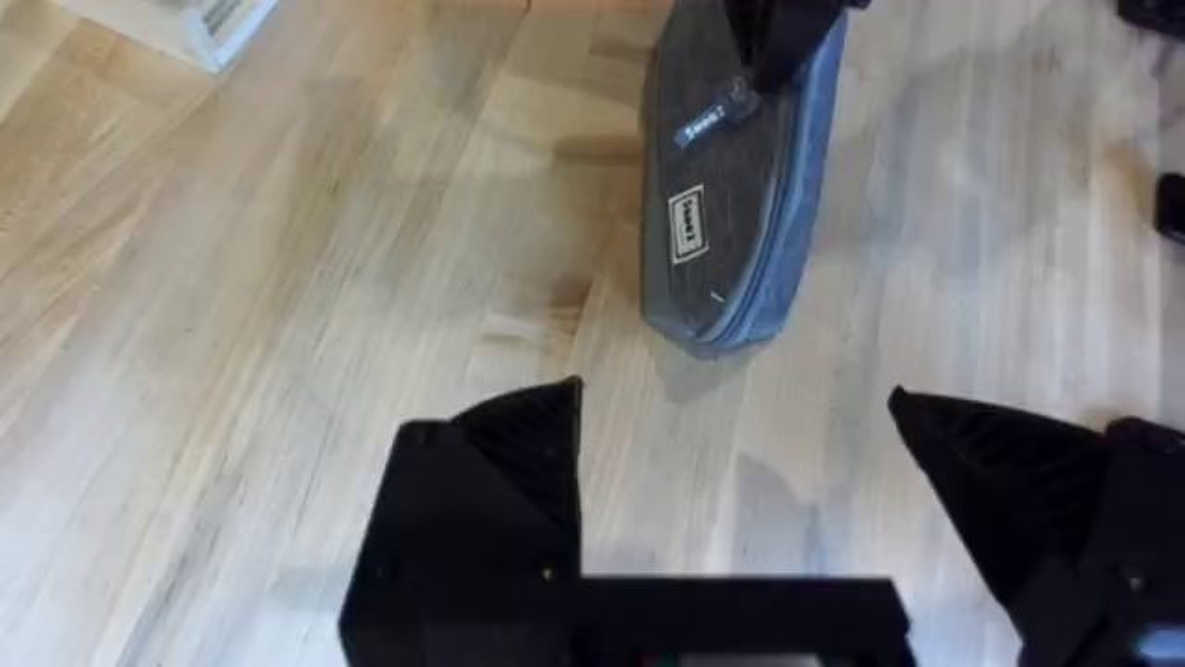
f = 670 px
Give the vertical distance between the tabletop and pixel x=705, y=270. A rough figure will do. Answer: roughly 0.04 m
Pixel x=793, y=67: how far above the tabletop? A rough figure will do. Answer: roughly 0.12 m
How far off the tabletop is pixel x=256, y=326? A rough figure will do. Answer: roughly 0.00 m
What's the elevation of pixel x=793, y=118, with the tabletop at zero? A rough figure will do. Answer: roughly 0.11 m
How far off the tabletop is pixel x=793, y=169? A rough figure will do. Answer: roughly 0.10 m
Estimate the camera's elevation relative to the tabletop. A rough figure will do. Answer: roughly 0.33 m
